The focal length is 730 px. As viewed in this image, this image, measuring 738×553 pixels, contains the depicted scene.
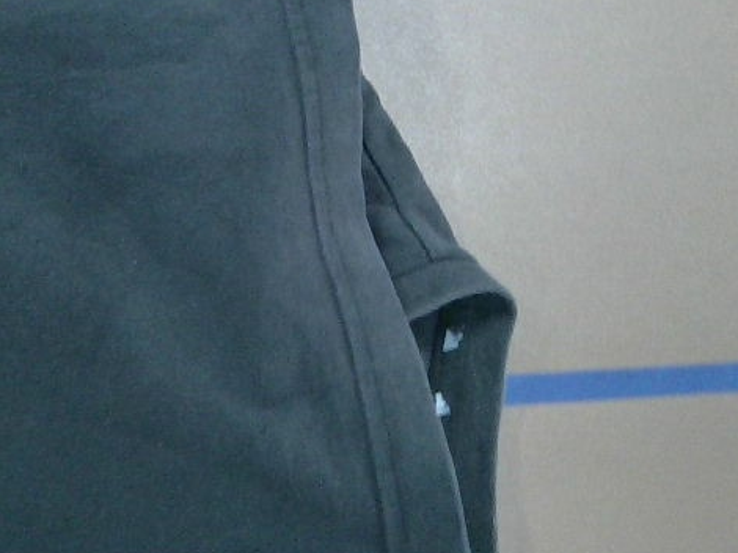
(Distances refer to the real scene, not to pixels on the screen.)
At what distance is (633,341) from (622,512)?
5.5 centimetres

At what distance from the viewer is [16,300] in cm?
20.0

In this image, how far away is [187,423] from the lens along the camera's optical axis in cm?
20.2

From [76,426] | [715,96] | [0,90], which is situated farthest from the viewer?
[715,96]

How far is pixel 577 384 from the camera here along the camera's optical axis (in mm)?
240

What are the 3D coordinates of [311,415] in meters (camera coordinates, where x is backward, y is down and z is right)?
(-0.206, 0.039, -0.016)

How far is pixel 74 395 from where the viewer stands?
0.20m

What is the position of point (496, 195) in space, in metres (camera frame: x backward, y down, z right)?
(-0.257, -0.028, 0.045)

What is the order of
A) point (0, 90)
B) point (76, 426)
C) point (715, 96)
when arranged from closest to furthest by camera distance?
point (76, 426) → point (0, 90) → point (715, 96)

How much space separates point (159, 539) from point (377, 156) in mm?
137

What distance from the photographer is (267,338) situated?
21.0cm

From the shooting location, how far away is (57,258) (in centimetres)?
20.6

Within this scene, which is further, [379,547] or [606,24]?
[606,24]

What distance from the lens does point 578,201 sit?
0.26 m

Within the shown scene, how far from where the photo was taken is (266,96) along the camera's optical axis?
23.3 centimetres

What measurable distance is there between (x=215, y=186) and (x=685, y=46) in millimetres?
194

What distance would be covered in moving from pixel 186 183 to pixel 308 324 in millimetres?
58

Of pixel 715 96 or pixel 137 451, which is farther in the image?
pixel 715 96

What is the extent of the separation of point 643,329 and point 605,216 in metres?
0.04

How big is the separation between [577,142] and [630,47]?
0.163 ft

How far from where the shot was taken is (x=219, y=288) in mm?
213

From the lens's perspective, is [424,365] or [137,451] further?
[424,365]

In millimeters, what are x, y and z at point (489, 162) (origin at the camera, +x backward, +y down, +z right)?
(-260, -41, 43)
